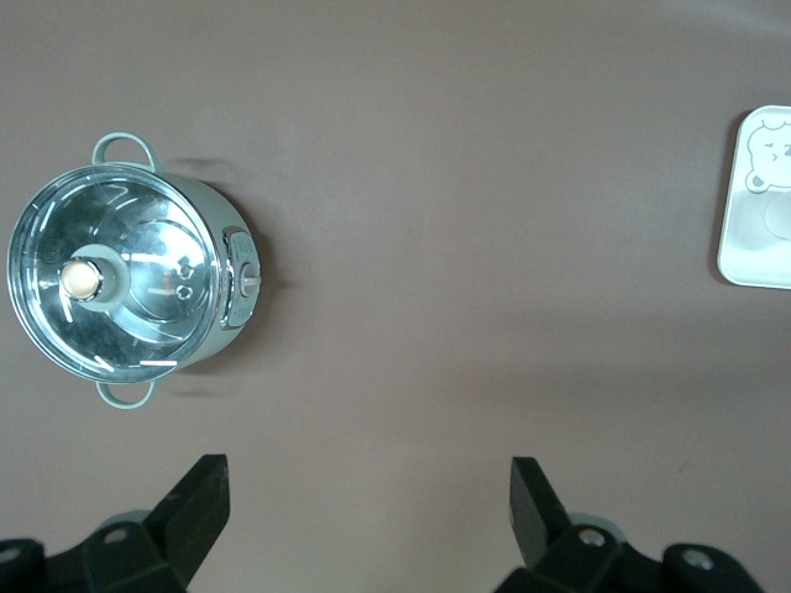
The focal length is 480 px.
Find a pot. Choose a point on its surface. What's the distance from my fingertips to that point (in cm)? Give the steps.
Where the fingertips would meet: at (369, 482), depth: about 16.4 cm
Pot: at (127, 283), depth: about 49.1 cm
Ahead = object depth - fingertip depth = 49.1 - 16.4 = 32.7 cm
Right of the fingertips: about -27.0 cm
Down from the fingertips: about -8.1 cm
Distance = sqrt(ahead^2 + right^2 + down^2) = sqrt(32.7^2 + (-27.0)^2 + (-8.1)^2) = 43.2 cm
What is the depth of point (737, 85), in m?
0.59
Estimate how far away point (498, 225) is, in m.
0.62
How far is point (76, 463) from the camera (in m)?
0.69
